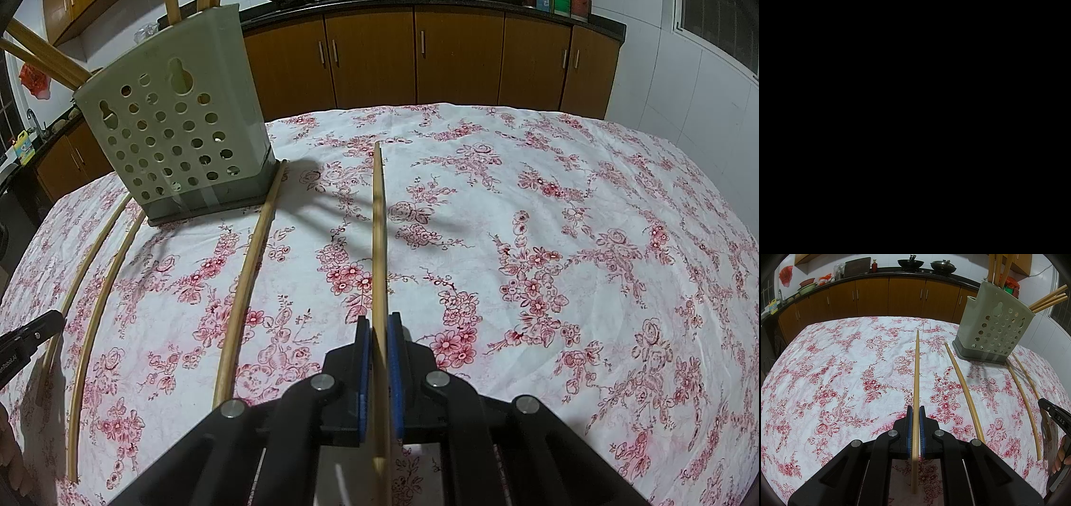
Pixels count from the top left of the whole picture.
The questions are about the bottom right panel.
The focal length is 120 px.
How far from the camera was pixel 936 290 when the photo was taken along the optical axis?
38.97 inches

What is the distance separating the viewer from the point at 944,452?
0.193 ft

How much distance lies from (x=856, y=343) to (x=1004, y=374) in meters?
0.302

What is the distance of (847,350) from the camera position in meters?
0.185

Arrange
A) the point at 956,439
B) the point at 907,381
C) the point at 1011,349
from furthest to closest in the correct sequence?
1. the point at 1011,349
2. the point at 907,381
3. the point at 956,439

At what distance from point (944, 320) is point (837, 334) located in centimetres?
133.1

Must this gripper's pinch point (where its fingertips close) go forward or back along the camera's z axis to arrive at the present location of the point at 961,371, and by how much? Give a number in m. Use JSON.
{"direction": "forward", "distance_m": 0.053}

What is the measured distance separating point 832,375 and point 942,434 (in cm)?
16.7

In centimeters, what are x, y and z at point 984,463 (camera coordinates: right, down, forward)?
(3.8, 4.6, 4.5)

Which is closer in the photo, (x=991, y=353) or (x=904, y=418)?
(x=904, y=418)

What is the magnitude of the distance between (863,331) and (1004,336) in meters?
0.284

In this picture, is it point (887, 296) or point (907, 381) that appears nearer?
point (907, 381)

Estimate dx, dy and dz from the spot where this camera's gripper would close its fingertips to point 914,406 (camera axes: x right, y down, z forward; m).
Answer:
(-0.001, -0.005, 0.000)

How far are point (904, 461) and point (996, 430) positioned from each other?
12.2cm

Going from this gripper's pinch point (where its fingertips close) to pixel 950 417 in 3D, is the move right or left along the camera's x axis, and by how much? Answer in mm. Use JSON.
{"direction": "right", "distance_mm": 41}

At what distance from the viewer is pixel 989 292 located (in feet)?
0.345

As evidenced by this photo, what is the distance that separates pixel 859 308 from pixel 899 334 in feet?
4.279

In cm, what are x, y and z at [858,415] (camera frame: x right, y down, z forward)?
(-6.5, 4.0, 12.0)

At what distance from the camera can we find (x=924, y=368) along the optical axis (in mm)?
178

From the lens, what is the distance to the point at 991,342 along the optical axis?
6.91 inches

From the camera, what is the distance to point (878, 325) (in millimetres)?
252

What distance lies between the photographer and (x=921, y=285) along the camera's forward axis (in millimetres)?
954

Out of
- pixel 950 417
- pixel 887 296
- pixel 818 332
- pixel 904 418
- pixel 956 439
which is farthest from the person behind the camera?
pixel 887 296

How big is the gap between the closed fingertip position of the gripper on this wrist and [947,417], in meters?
0.039

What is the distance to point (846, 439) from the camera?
10.0 cm

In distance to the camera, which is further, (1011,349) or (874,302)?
(874,302)

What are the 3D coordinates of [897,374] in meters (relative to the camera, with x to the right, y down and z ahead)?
(-0.024, -0.007, 0.164)
